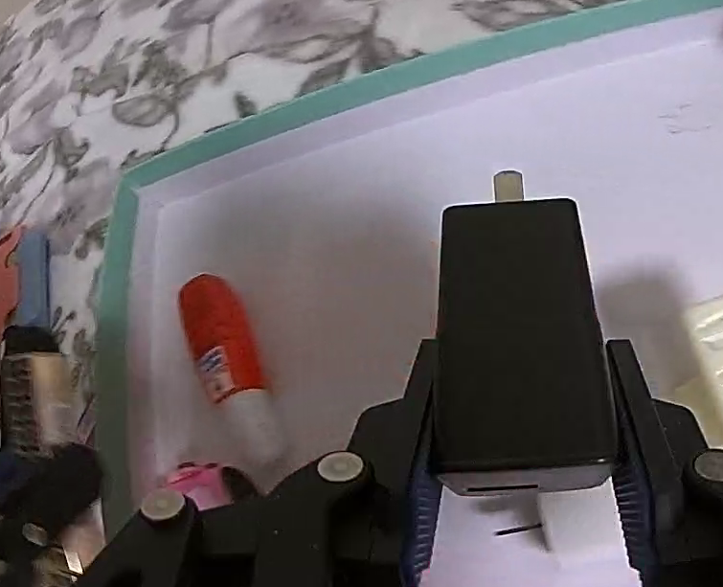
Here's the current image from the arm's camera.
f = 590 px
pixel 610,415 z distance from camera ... 3.3 inches
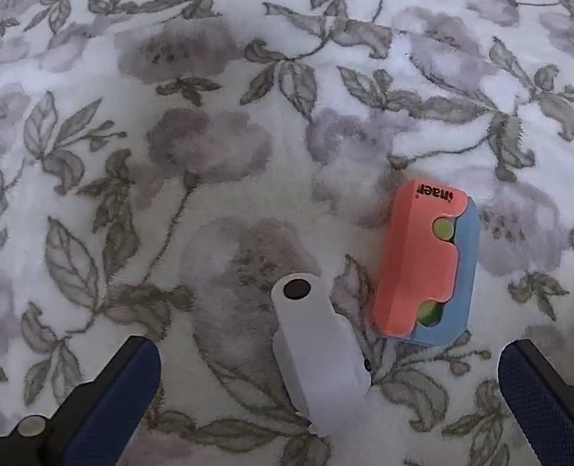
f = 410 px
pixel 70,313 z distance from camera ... 7.0 inches
